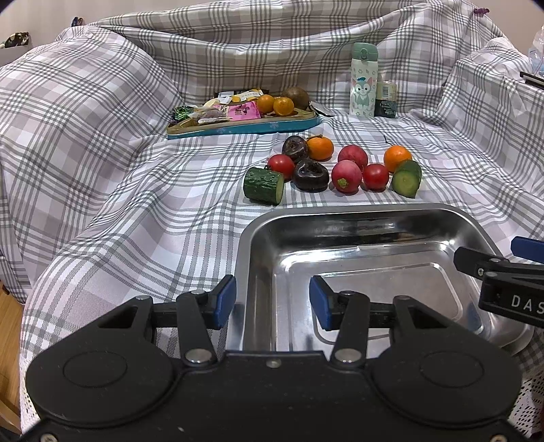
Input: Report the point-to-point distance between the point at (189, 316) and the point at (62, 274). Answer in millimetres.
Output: ~108 millimeters.
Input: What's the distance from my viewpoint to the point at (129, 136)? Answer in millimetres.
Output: ~397 millimeters.
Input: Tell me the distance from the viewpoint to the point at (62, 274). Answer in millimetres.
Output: ~114 millimeters.
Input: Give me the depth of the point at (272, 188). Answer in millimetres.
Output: ~260 millimeters.
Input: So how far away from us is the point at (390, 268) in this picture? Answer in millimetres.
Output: ~222 millimeters.
